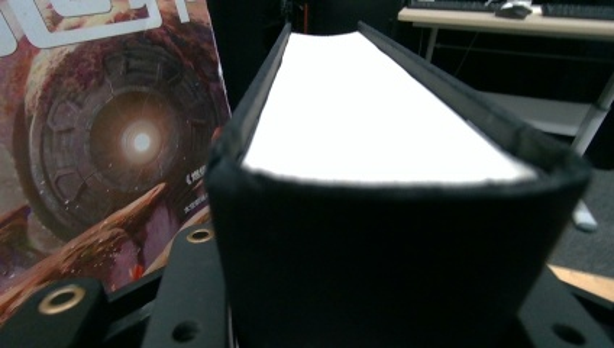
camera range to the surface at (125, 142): 15 centimetres
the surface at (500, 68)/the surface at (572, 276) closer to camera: the surface at (572, 276)
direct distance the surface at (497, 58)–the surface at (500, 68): 5 centimetres
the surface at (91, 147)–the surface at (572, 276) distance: 41 centimetres
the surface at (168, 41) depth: 16 centimetres
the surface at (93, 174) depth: 14 centimetres
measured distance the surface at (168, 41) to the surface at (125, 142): 6 centimetres
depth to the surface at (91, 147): 14 centimetres
